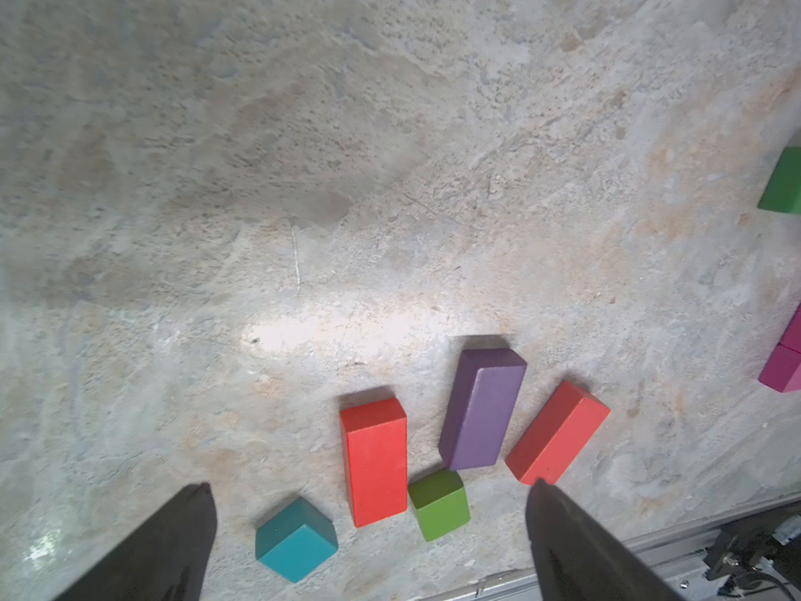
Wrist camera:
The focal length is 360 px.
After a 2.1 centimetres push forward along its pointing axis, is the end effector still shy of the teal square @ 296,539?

yes

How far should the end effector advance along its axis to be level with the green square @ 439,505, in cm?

about 6.2 centimetres

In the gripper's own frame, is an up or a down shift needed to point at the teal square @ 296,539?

down

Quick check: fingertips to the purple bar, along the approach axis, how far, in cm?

about 7.0 centimetres

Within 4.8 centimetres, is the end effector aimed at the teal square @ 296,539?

no

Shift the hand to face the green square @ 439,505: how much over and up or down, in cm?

right: 3.5 centimetres, then down: 9.5 centimetres

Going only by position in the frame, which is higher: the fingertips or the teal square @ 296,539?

the fingertips

